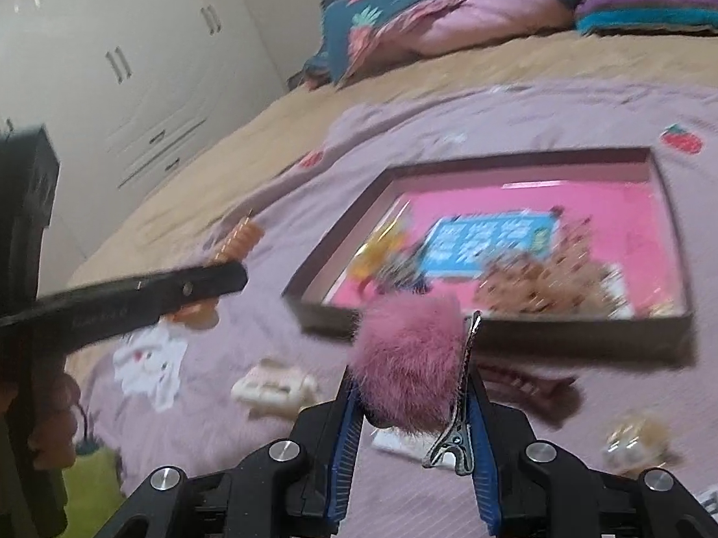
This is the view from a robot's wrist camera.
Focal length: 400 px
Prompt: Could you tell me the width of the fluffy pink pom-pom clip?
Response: approximately 0.029m

